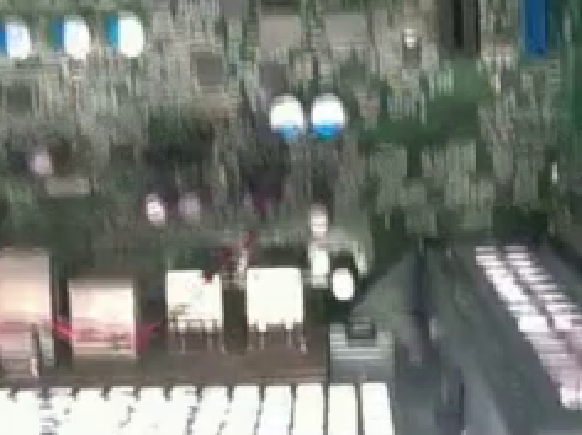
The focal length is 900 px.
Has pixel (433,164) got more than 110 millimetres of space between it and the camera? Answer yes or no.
Yes
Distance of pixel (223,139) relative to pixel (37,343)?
About 61 millimetres
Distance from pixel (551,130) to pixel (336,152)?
About 50 millimetres
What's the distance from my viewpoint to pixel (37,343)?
About 193 millimetres
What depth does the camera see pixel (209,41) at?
About 208 millimetres
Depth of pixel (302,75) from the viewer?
About 208 millimetres
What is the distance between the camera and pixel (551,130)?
About 208 millimetres
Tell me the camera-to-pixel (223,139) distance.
About 212 millimetres
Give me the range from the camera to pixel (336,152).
About 212 millimetres
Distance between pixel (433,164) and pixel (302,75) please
About 37 millimetres
